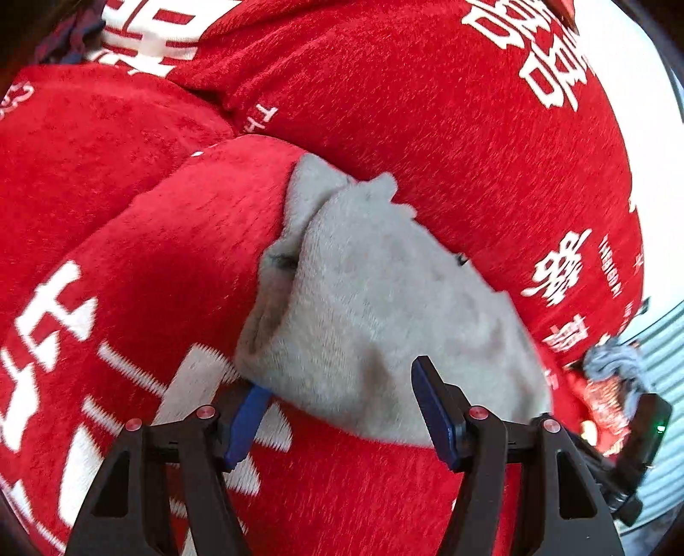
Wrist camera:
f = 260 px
> Of the point at 519,205 and the point at 335,494, which has the smaller depth?
point at 335,494
> how far apart the point at 335,494 and the point at 462,451
[meters] Leave out the unit.
0.074
> Where along the depth axis is the point at 246,86, counting from the camera? [meters] Leave out the unit.
0.240
> distance camera the point at 418,283
[meters] Leave out the unit.
0.209
> Identify the one closer to the camera: the point at 305,135 or the point at 375,430.
point at 375,430
> What's the distance to the point at 462,451 from the camera position? [meters] Leave out the unit.
0.064
> Work out how far the point at 375,430 is from the point at 305,135. [meters] Leave out the unit.
0.330
> In the actual world, the point at 246,86 is how far from the point at 418,283? [meters] Leave out the unit.
0.312
